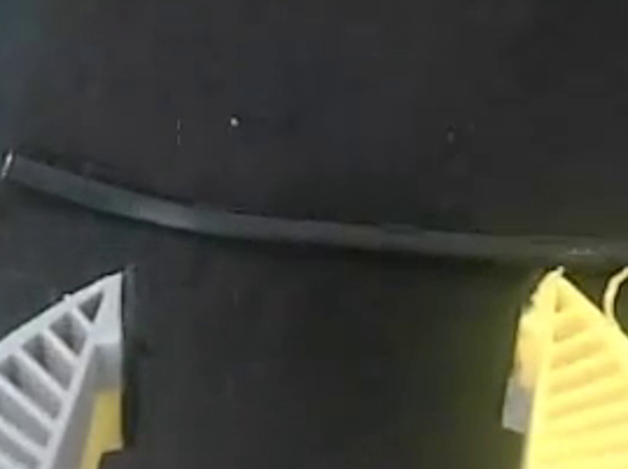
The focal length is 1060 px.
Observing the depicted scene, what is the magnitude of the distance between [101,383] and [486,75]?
11.6 centimetres

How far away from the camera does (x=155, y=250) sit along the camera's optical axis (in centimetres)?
18.8

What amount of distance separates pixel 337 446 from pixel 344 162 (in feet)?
0.166

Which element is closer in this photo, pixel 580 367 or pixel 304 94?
pixel 580 367

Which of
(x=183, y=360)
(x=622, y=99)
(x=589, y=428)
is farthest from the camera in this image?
(x=622, y=99)

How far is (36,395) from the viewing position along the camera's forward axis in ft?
0.348

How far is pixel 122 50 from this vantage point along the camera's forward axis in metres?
0.193

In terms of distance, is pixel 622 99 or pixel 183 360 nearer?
pixel 183 360

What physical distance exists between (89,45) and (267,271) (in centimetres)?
5.3

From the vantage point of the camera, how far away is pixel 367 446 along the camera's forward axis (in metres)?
0.189

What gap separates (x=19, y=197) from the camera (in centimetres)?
18.6

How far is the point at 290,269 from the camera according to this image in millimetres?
191

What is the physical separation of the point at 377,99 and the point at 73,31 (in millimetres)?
58

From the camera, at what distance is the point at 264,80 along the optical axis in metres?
0.196

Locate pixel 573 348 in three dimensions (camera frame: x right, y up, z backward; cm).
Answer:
(2.7, -1.2, -11.3)

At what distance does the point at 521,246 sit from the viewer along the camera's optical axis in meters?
0.196

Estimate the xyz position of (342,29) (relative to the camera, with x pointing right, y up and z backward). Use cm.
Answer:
(0.5, 3.9, -20.0)

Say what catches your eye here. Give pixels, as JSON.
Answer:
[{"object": "thin black cord", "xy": [337, 229]}]
